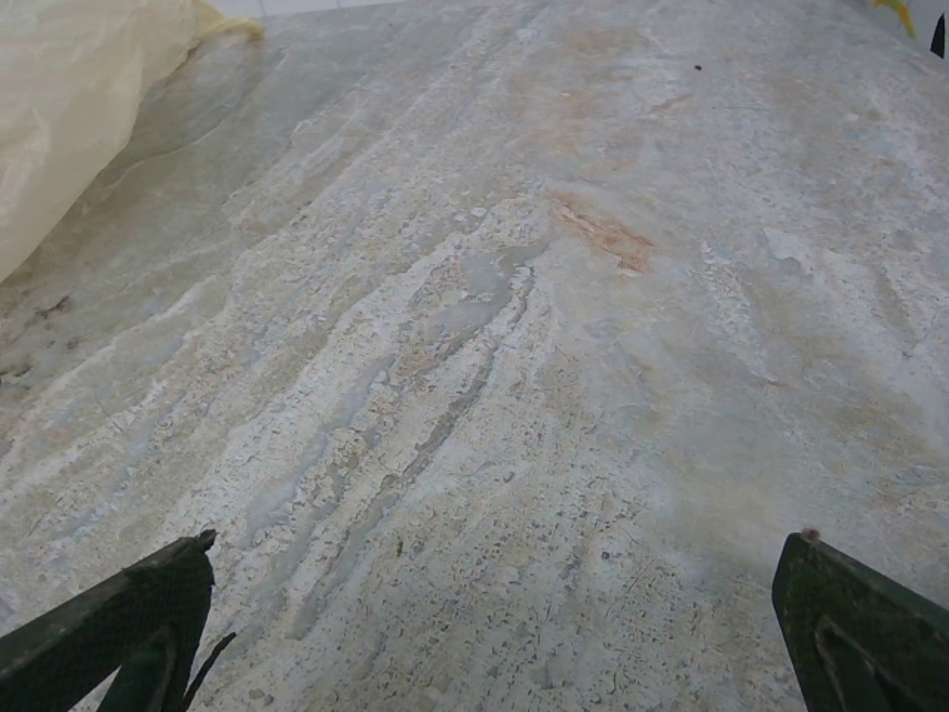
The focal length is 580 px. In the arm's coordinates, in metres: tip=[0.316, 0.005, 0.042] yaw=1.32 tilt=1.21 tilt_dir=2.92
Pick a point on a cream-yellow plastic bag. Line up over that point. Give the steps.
Cream-yellow plastic bag: pixel (80, 60)
Spot straight below the gripper: (506, 640)
Gap right in the picture: about -0.153 m
Gap up in the picture: about 0.188 m
Picture right, in the arm's axes = (cos(yaw), sin(yaw)) = (cos(1.32), sin(1.32)) = (0.248, 0.969)
Picture up, in the arm's axes = (-sin(yaw), cos(yaw)) = (-0.969, 0.248)
Move = gap right * picture right + gap up * picture up = -0.153 * (0.248, 0.969) + 0.188 * (-0.969, 0.248) = (-0.220, -0.102) m
Target = tip + move = (0.316, 0.005) + (-0.220, -0.102) = (0.096, -0.097) m
Length of the move = sqrt((-0.220)^2 + (-0.102)^2) = 0.242 m
Lined up before the move (within 0.02 m)? 0.242 >= 0.02, so no
